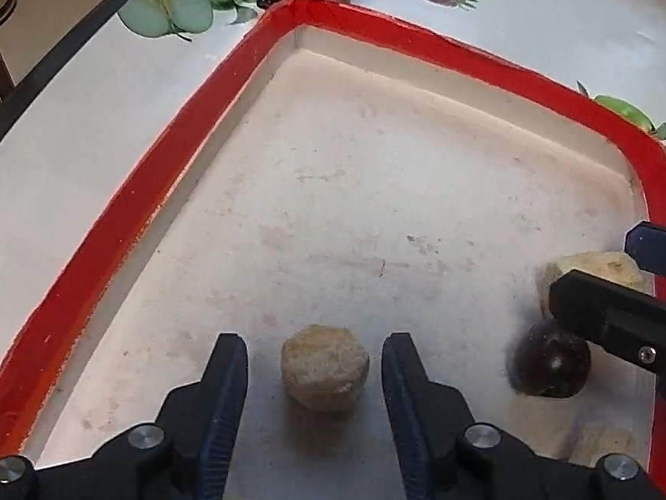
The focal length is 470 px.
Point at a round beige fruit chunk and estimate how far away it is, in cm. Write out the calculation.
Position in the image: (326, 365)
Opposite edges: (281, 369), (368, 369)
Size in the image = 368 - 281 = 87 px
Real size ≈ 2.4 cm
Distance = focal length · real size / size in the image = 470 · 2.4 / 87 = 13.0 cm
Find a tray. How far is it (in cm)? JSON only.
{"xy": [368, 174], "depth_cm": 18.7}
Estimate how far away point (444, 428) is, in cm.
7.9
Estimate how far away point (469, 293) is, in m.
0.163
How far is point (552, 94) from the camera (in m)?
0.198
